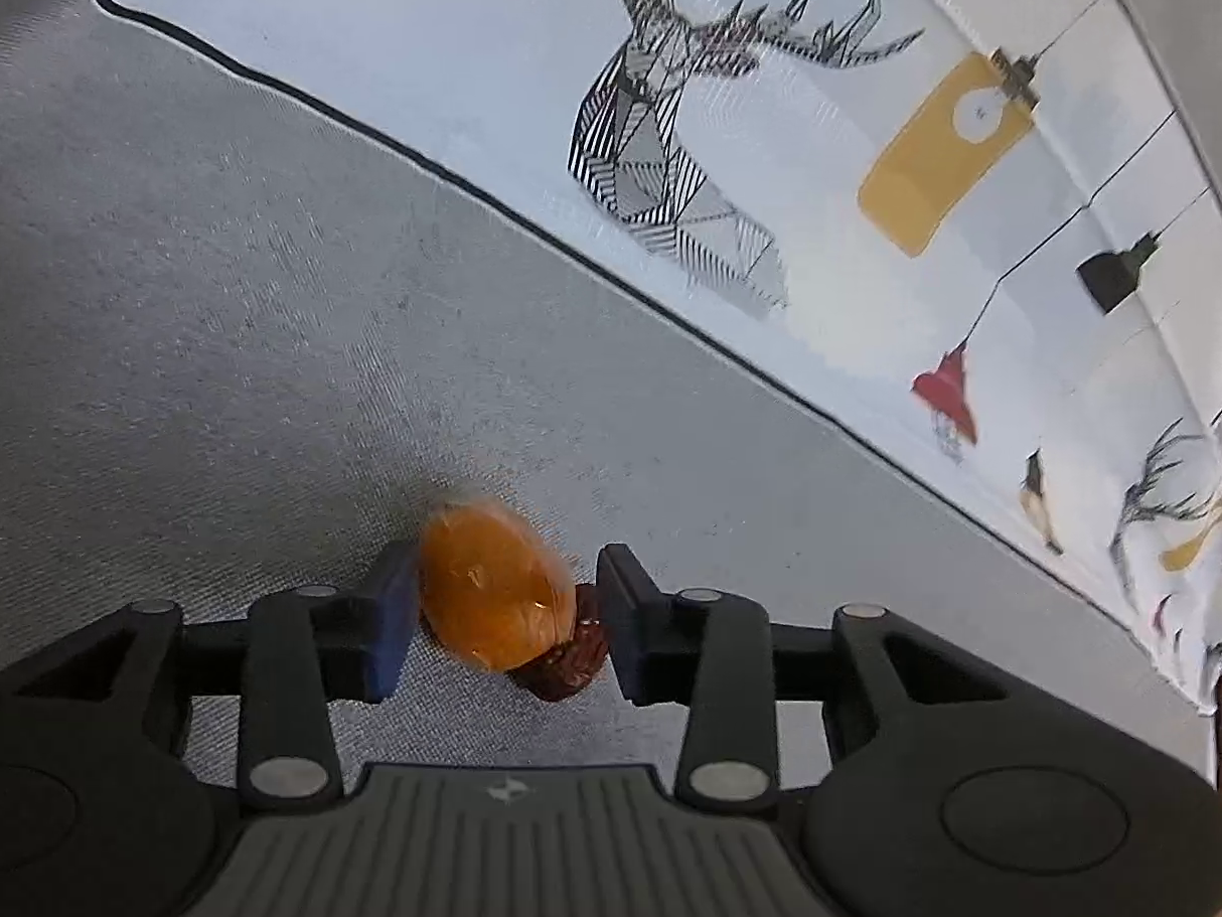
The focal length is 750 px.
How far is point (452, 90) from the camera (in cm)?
25.3
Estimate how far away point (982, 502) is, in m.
0.377
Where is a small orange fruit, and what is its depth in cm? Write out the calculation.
Pixel: (493, 590)
Opposite edges: (451, 506), (532, 659)
Apparent span = sqrt((532 - 451)^2 + (659 - 506)^2) = 173 px
Physical span ≈ 3.8 cm
Distance = focal length * physical span / apparent span = 750 * 3.8 / 173 = 16.5 cm
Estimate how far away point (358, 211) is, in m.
0.213
